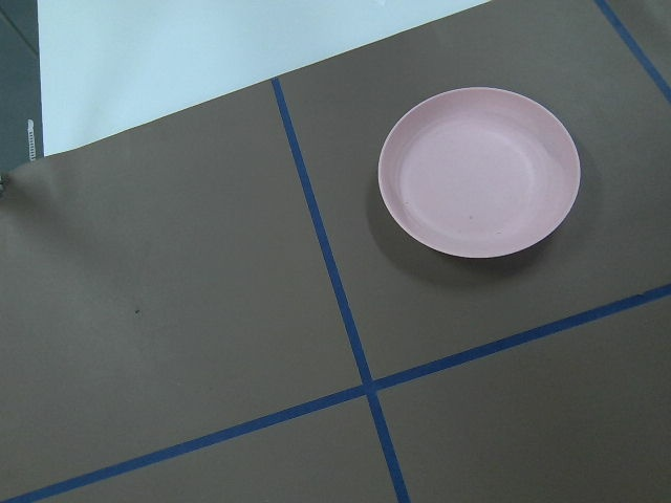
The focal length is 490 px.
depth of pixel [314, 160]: 57.1 cm
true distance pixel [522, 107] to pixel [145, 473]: 54.2 cm
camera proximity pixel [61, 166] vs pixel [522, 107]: Pixel [522, 107]
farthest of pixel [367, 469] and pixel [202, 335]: Pixel [202, 335]
